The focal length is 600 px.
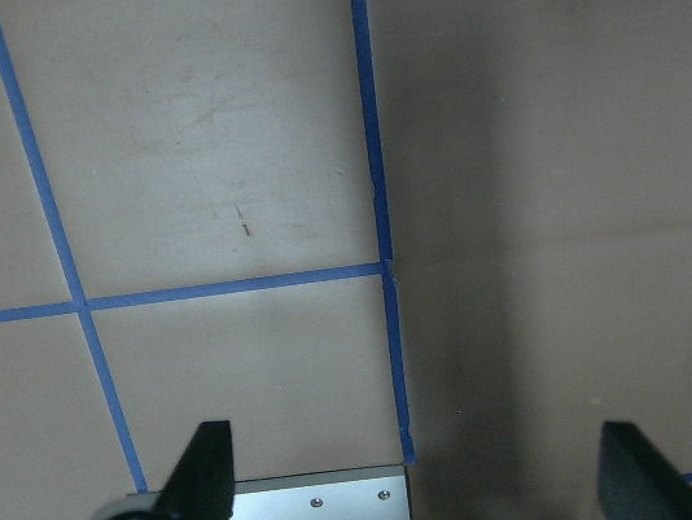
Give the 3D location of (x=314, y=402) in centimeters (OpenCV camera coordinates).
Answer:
(-2.7, 11.9, 50.7)

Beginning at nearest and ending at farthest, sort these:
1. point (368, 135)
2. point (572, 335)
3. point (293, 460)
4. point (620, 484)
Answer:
point (620, 484) < point (368, 135) < point (572, 335) < point (293, 460)

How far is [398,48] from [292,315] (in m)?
0.215

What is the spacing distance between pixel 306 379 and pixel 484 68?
27.8 centimetres

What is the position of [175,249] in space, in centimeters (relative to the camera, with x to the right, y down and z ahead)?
(-12.8, -0.8, 45.4)

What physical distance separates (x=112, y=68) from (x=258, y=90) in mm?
98

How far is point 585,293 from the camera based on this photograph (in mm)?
472

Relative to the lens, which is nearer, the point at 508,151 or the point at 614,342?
the point at 508,151

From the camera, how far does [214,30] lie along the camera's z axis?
1.293ft

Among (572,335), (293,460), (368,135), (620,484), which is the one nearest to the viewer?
(620,484)

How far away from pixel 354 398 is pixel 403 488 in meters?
0.098

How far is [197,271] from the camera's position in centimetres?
46.1

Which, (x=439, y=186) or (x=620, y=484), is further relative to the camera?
(x=439, y=186)

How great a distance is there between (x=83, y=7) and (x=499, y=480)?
0.499 m

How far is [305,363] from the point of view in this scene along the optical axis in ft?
1.617

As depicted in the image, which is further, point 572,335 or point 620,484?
point 572,335

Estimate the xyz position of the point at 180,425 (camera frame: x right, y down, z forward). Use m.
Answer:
(-0.140, 0.140, 0.514)

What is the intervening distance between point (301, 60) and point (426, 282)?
0.189 metres

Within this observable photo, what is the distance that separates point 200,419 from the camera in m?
0.512

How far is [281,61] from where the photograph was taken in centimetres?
40.3

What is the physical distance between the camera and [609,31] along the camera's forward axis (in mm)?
398

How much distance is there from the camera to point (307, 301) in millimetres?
471

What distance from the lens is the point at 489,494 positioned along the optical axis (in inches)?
21.53
